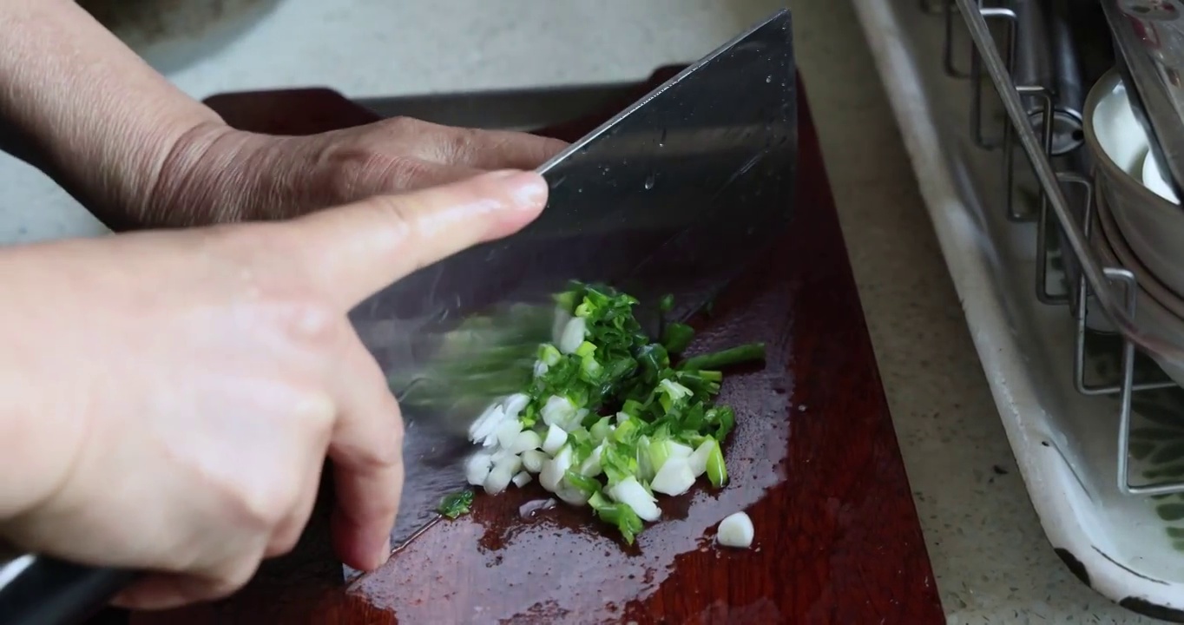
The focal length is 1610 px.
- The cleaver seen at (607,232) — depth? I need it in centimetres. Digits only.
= 46.0
